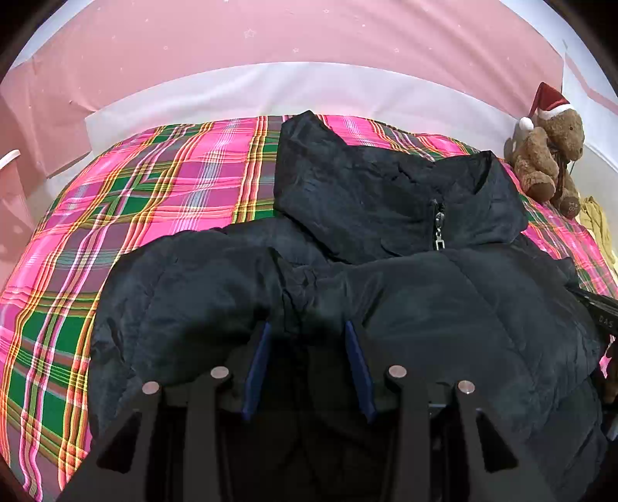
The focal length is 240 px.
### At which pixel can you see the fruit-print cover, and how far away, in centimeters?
can't see any fruit-print cover

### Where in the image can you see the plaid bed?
(155, 201)

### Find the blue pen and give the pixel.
blue pen not visible

